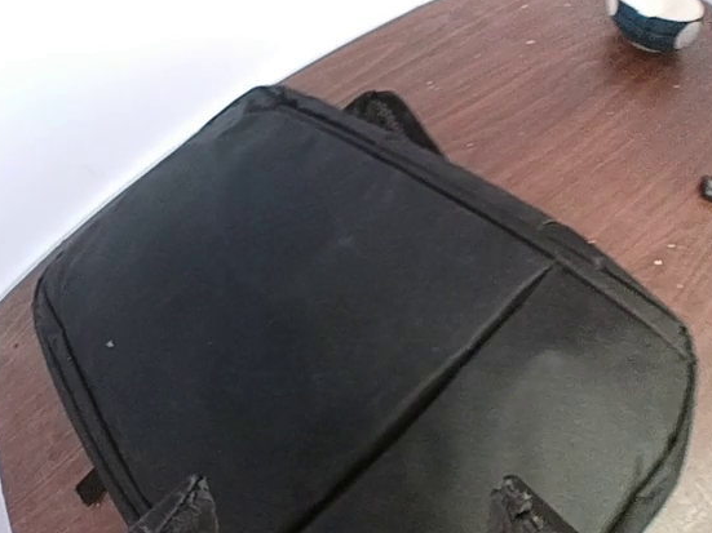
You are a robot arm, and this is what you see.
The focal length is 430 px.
Compare the depth of the spot at (x=471, y=491) and the spot at (x=680, y=0); which is closer to the camera?
=> spot at (x=471, y=491)
what depth is the small blue-and-white bowl near (x=655, y=9) at
Answer in mm. A rough figure will do. Number only.
=> 326
Find the depth of the spot at (x=43, y=442). Answer in mm. A rough figure will do. Number only.
=> 340
The spot at (x=303, y=352) vs the spot at (x=25, y=471): is the first one farther from the camera?
=> no
Let me know the depth of the spot at (x=495, y=376). Answer in mm. A rough figure will do. Number only.
=> 184
How far is the spot at (x=25, y=471) away from the small blue-and-white bowl near (x=655, y=9)? Answer in mm. A rough figure will do. Number only.
=> 817
Calculate the distance from the spot at (x=48, y=386) to the spot at (x=43, y=442). Answer in mm. A rough figure will do. Number only.
=> 61
Find the real distance, not the image one, between the spot at (x=471, y=491) and the spot at (x=680, y=0). Answer in mm. A rough figure will do. Number only.
=> 524
